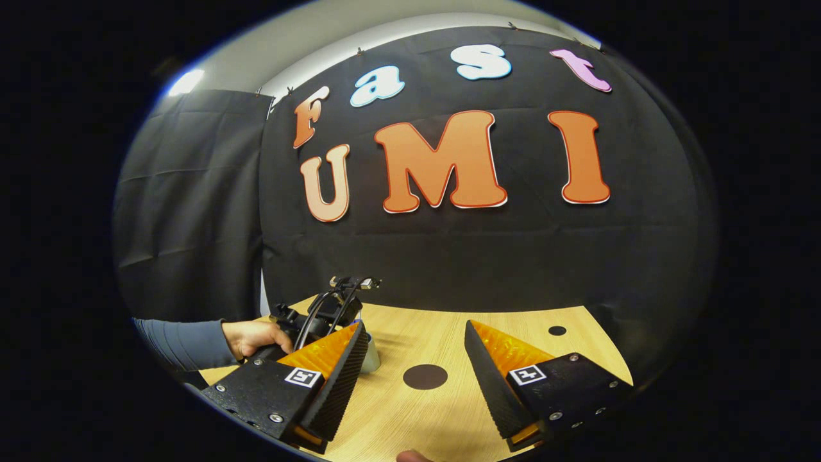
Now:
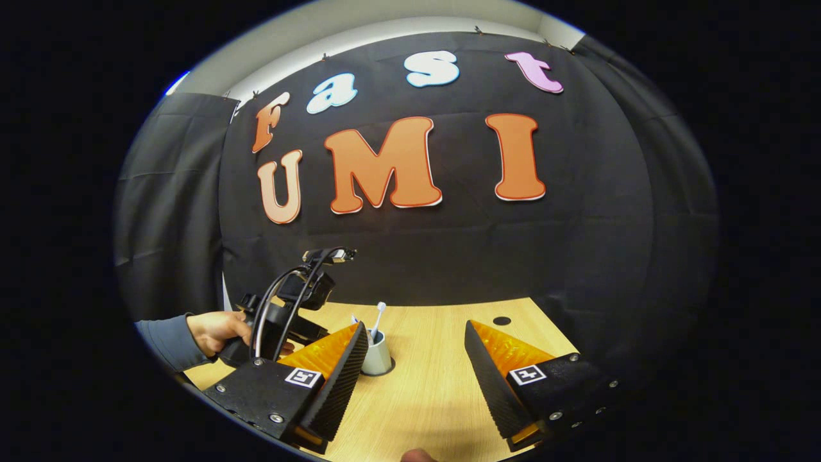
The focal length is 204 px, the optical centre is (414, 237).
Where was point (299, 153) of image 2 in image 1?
[346, 147]
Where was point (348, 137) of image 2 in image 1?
[401, 131]
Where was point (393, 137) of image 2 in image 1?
[451, 131]
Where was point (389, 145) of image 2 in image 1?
[447, 140]
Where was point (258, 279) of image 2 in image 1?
[300, 278]
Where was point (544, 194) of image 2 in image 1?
[609, 198]
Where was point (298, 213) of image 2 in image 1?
[346, 211]
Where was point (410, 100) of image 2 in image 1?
[465, 93]
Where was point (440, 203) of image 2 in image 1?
[505, 204]
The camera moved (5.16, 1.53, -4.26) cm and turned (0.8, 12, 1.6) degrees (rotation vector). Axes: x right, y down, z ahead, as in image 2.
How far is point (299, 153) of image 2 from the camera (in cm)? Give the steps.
In image 1: (346, 147)
Lens distortion: too large to triangulate
Depth by eye ≈ 62.2 cm
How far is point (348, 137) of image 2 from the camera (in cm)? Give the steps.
In image 1: (401, 131)
Lens distortion: too large to triangulate
Depth by eye ≈ 56.9 cm
